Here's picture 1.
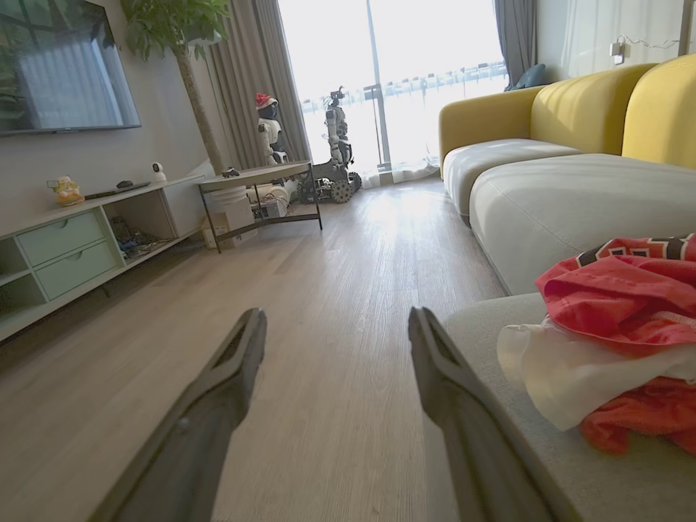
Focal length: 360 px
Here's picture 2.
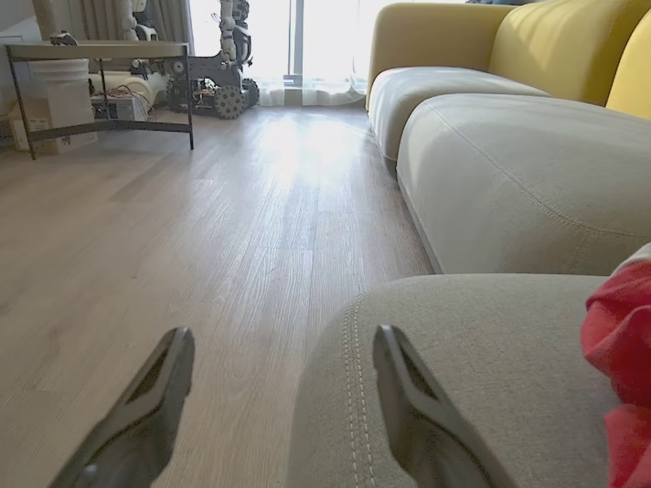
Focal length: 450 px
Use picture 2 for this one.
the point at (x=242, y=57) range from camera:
305cm
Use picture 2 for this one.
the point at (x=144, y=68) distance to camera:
302cm
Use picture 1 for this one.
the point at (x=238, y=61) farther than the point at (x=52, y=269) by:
201cm
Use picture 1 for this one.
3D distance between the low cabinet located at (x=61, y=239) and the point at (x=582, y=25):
326cm
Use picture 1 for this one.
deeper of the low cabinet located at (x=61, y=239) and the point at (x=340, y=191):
the point at (x=340, y=191)
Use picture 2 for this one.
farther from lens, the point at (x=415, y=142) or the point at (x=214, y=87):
the point at (x=214, y=87)
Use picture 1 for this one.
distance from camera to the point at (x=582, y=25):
237cm
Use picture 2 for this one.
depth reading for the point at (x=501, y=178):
73cm
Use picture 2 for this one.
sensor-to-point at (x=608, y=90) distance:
151cm
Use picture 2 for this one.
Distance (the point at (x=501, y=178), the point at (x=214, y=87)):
273cm
